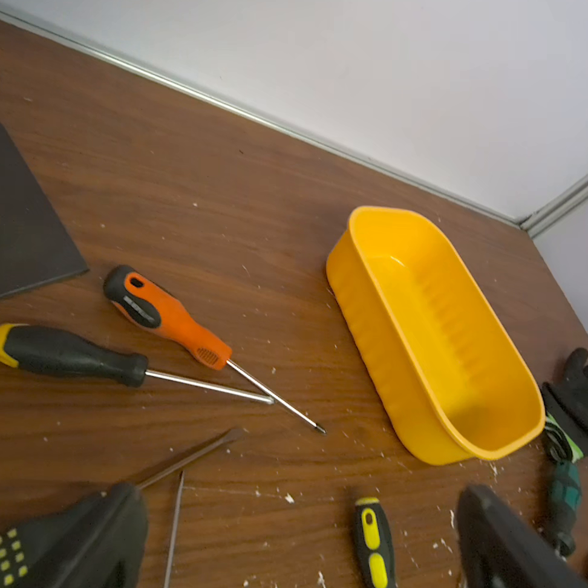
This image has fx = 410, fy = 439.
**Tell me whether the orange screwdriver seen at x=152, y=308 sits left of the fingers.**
Yes.

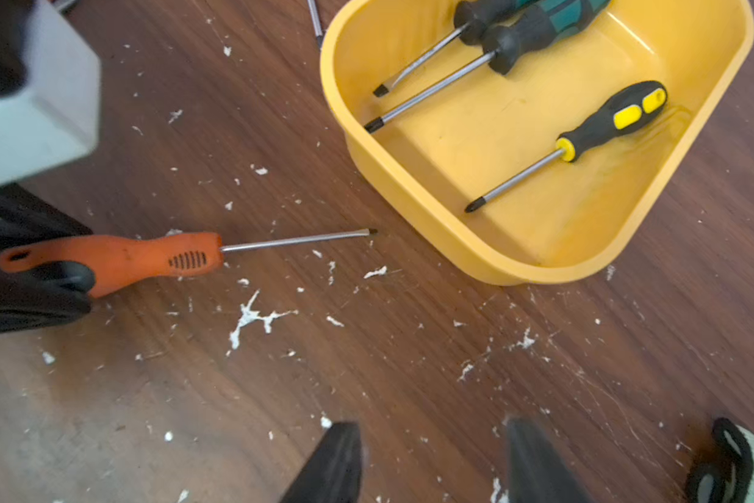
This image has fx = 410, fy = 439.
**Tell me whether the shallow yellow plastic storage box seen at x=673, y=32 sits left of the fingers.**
No.

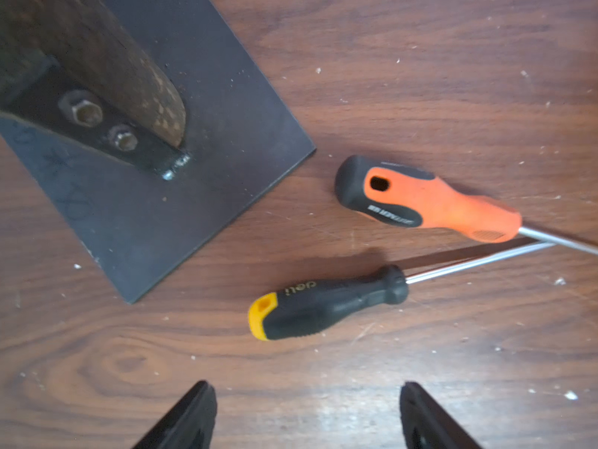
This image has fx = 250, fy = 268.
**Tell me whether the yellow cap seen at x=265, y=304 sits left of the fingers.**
Yes.

